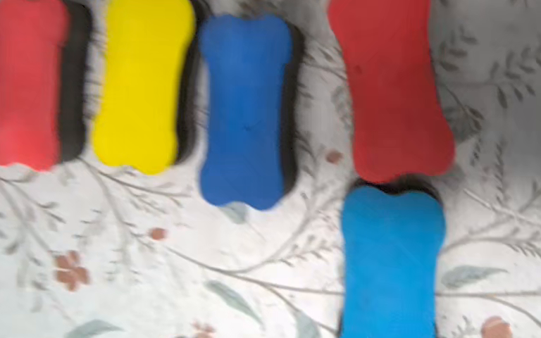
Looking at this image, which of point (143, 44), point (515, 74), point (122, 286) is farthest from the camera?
point (122, 286)

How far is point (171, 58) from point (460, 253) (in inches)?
5.39

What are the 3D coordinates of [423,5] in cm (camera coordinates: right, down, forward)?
(5.5, -5.5, 16.1)

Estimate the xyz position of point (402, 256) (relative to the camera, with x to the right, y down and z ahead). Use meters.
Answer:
(0.049, 0.029, 0.178)

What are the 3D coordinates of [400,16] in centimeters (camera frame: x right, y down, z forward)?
(4.7, -5.2, 16.3)

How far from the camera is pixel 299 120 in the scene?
0.656 ft

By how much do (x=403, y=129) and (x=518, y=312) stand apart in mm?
84

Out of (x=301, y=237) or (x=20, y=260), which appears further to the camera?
(x=20, y=260)

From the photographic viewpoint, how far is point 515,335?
0.620ft

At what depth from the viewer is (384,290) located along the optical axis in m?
0.182

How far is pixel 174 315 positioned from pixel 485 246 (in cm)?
13.8

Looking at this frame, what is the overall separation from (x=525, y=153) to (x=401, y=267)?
0.064 metres

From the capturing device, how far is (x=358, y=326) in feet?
0.613

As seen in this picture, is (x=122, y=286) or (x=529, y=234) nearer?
(x=529, y=234)

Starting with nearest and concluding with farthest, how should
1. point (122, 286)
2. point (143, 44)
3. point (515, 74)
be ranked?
1. point (515, 74)
2. point (143, 44)
3. point (122, 286)

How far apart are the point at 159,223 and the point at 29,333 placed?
0.289ft

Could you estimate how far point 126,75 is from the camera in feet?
0.649

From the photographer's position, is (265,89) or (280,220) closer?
(265,89)

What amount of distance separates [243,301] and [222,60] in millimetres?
99

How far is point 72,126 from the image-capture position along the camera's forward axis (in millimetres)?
220

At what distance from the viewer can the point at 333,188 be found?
200 millimetres

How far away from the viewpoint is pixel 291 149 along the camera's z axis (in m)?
0.197

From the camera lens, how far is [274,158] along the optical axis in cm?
18.3
